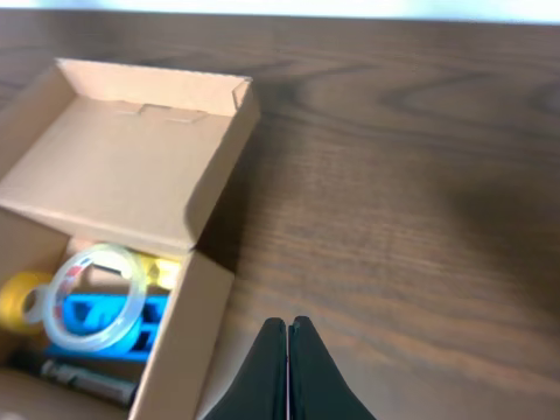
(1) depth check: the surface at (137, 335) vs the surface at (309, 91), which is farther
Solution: The more distant is the surface at (309, 91).
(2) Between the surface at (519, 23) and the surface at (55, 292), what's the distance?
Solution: Around 20 inches.
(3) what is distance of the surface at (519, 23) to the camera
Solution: That's 15 inches.
